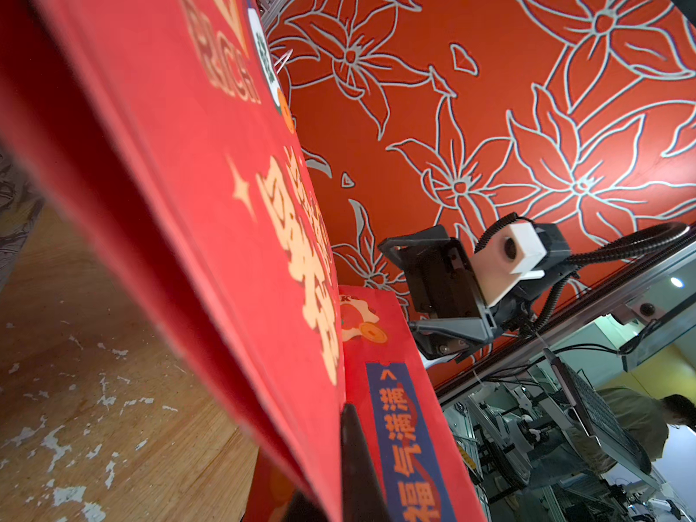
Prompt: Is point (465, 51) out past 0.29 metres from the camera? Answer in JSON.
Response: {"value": true}

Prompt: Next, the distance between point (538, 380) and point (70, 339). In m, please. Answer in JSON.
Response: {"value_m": 0.906}

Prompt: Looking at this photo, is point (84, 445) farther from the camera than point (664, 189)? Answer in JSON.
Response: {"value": false}

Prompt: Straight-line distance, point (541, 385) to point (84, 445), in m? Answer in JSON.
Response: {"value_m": 0.873}

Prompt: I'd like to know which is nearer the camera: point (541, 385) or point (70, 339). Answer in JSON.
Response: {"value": "point (70, 339)"}

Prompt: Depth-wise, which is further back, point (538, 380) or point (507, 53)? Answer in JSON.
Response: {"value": "point (538, 380)"}

